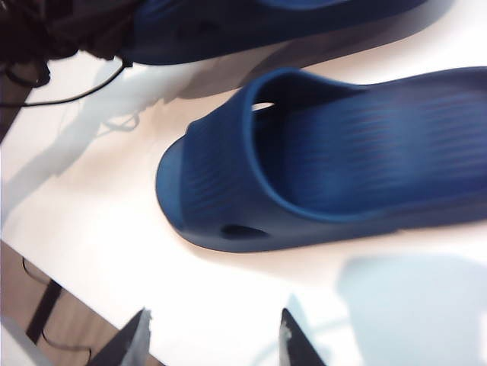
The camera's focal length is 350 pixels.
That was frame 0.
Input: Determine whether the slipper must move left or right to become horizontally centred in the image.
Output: left
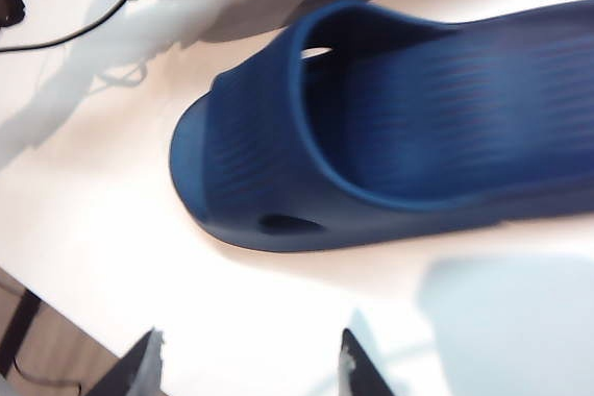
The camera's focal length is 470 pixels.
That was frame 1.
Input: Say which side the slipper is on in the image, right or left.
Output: right
